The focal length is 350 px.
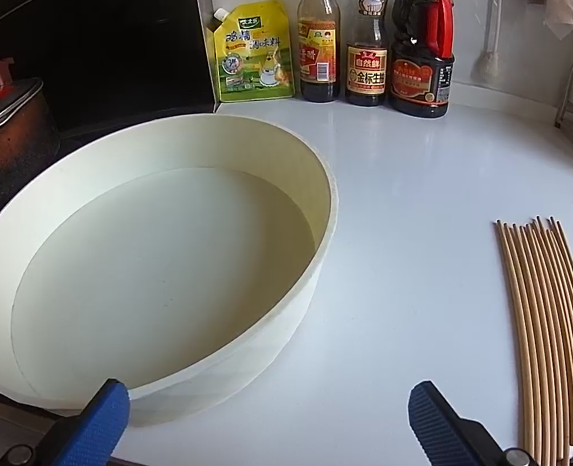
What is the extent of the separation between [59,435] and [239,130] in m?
0.289

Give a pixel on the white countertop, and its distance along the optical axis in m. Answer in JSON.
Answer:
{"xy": [413, 245], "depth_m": 0.291}

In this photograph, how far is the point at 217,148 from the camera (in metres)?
0.333

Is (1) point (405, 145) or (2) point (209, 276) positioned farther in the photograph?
(1) point (405, 145)

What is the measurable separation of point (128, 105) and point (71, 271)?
1.298 ft

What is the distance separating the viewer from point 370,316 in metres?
0.239

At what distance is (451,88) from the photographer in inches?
21.58

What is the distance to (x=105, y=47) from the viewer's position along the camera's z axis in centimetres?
46.2

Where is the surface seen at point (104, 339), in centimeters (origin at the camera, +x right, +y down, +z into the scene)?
(-12.3, 6.8, 20.4)

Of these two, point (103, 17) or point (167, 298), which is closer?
point (167, 298)

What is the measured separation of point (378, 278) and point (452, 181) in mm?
184

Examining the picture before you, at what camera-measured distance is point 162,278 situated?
0.794 feet

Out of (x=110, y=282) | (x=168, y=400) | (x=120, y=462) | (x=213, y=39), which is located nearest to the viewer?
(x=168, y=400)

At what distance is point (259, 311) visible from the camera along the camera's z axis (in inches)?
8.56

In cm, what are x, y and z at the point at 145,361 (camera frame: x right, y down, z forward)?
(-8.7, 7.7, 19.0)

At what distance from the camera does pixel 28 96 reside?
28.2 centimetres

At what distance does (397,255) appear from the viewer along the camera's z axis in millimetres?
283

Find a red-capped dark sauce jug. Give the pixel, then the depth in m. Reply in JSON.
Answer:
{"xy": [422, 45], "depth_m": 0.436}

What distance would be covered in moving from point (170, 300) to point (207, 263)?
0.040m

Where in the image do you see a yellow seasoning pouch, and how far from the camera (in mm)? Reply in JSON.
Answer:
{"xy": [254, 54], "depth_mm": 529}
